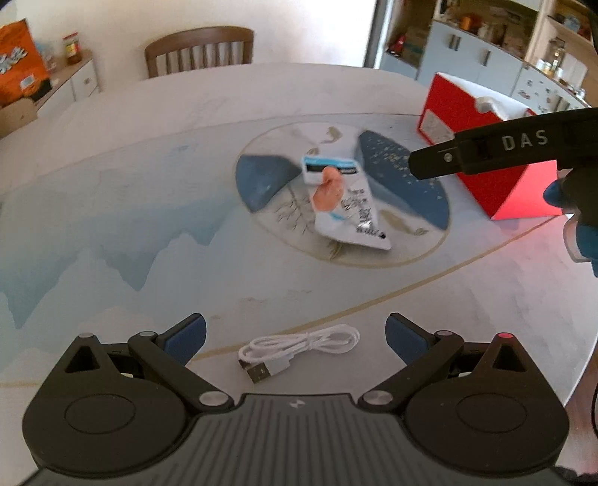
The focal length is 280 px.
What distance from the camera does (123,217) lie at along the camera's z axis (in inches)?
9.28

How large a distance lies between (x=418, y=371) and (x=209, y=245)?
0.194m

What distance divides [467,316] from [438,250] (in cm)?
7.1

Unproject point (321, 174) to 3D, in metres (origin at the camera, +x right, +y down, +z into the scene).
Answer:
(0.025, -0.074, 0.265)

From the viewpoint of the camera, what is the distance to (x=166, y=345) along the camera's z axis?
93mm

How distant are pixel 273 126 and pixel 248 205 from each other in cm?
15.8

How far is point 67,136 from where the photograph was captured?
330 mm

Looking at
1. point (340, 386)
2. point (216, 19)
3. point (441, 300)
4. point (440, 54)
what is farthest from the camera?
point (440, 54)

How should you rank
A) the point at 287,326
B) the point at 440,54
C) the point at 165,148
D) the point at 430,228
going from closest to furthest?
1. the point at 287,326
2. the point at 430,228
3. the point at 165,148
4. the point at 440,54

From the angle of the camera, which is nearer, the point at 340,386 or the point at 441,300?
the point at 340,386

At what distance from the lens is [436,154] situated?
138 mm

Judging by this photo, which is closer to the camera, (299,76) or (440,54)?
(299,76)

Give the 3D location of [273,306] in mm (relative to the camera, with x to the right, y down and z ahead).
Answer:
(-17, 40, 199)

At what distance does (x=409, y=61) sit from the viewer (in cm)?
217.7

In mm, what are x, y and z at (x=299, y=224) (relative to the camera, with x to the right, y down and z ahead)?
(2, -23, 249)

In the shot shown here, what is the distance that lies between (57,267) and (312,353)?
0.242 m

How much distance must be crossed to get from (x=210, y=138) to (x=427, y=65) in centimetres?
264.7

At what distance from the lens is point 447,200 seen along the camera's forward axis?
297 millimetres

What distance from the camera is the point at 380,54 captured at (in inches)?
96.61

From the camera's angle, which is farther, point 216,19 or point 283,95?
point 216,19

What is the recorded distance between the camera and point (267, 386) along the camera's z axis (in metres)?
0.163

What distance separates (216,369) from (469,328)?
203 mm

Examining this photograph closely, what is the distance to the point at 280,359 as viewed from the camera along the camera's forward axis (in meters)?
0.166
